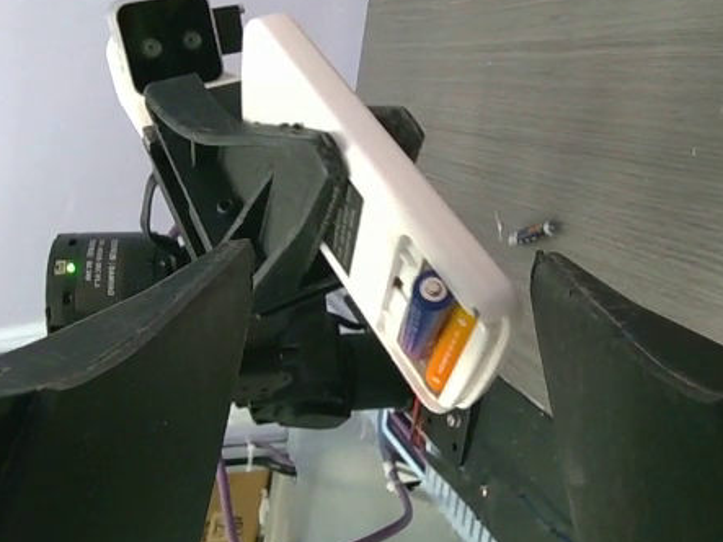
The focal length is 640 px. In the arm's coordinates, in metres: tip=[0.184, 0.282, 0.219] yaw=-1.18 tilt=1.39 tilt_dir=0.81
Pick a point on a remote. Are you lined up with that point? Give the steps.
Remote: at (397, 193)
Where the gripper would land if it went straight down: (435, 264)
Gap right in the picture ≈ -0.007 m
Gap up in the picture ≈ 0.018 m
Picture right, in the arm's axes = (cos(yaw), sin(yaw)) = (cos(-1.18), sin(-1.18)) = (0.381, -0.925)
Picture up, in the arm's axes = (-sin(yaw), cos(yaw)) = (0.925, 0.381)
Move = gap right * picture right + gap up * picture up = -0.007 * (0.381, -0.925) + 0.018 * (0.925, 0.381) = (0.014, 0.013) m
Goal = tip + move = (0.184, 0.282) + (0.014, 0.013) = (0.198, 0.295) m
Distance to move = sqrt(0.014^2 + 0.013^2) = 0.019 m
Lined up (within 0.02 m)? 0.019 < 0.02, so yes
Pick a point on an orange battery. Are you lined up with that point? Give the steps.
Orange battery: at (449, 350)
Where the gripper would land if it went straight down: (435, 264)
Gap right in the picture ≈ -0.010 m (measured parallel to the ground, though from here the point appears right of the landing spot)
Gap up in the picture ≈ -0.021 m
Picture right, in the arm's axes = (cos(yaw), sin(yaw)) = (cos(-1.18), sin(-1.18)) = (0.381, -0.925)
Picture up, in the arm's axes = (-sin(yaw), cos(yaw)) = (0.925, 0.381)
Move = gap right * picture right + gap up * picture up = -0.010 * (0.381, -0.925) + (-0.021) * (0.925, 0.381) = (-0.023, 0.001) m
Goal = tip + move = (0.184, 0.282) + (-0.023, 0.001) = (0.161, 0.283) m
Distance to move = sqrt((-0.023)^2 + 0.001^2) = 0.023 m
Lined up (within 0.02 m)? 0.023 >= 0.02, so no
